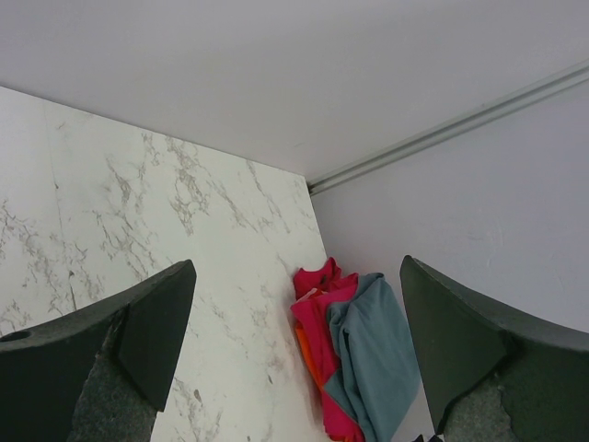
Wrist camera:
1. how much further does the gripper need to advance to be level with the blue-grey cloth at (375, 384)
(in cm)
6.9 cm along the approach axis.
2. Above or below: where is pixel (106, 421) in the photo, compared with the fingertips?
In the photo, pixel (106, 421) is below the fingertips.
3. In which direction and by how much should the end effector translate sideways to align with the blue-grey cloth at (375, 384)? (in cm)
Best guess: 11.0 cm right.
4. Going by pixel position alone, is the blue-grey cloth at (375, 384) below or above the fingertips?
In the image, the blue-grey cloth at (375, 384) is below the fingertips.
